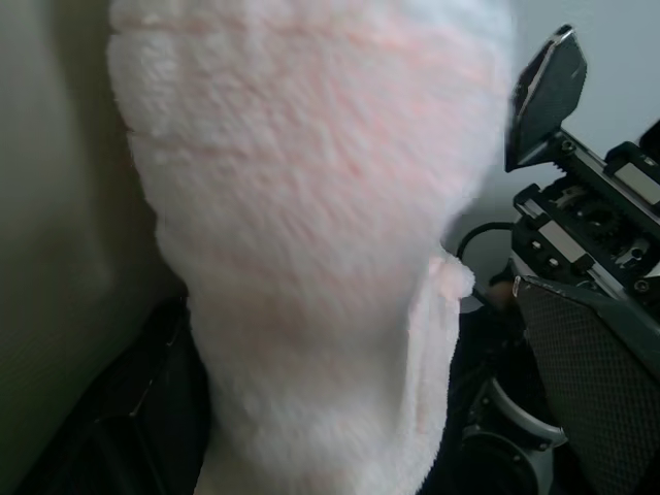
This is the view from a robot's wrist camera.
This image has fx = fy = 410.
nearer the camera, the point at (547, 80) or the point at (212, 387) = point at (212, 387)
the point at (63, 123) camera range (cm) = 6.2
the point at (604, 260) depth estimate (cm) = 14.3
